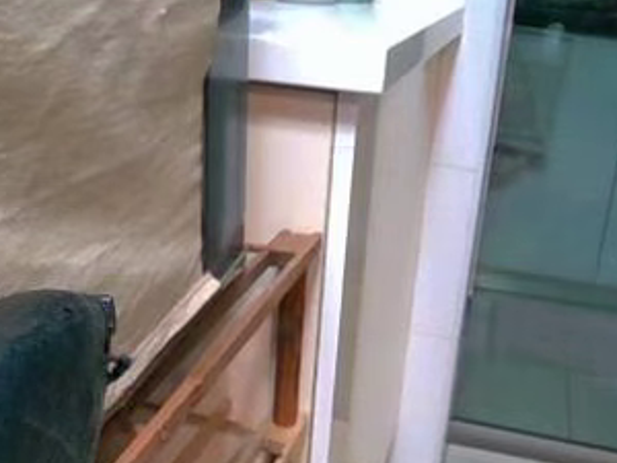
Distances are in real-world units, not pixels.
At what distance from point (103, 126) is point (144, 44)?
0.05 m

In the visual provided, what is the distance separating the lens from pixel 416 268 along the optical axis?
3.667ft

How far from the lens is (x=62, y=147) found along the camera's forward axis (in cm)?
32.8

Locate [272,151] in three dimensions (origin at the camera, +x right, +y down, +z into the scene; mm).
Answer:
(-30, -67, 695)

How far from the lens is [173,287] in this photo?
0.46m

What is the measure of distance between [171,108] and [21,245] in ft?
0.43

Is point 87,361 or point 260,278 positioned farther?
point 260,278

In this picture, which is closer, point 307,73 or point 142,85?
point 142,85

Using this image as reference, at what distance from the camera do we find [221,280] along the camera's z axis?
0.55 metres

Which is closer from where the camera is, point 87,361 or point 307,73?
point 87,361

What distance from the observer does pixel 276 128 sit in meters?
0.69

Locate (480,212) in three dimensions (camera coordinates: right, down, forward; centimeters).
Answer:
(23.4, -2.5, 112.2)

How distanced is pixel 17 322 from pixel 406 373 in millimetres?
1126

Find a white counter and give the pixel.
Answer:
[344,27]

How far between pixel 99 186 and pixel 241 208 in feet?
0.73

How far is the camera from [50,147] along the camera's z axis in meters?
0.32

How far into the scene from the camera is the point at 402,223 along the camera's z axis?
96.1 cm

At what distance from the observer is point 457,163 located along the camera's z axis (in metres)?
1.08
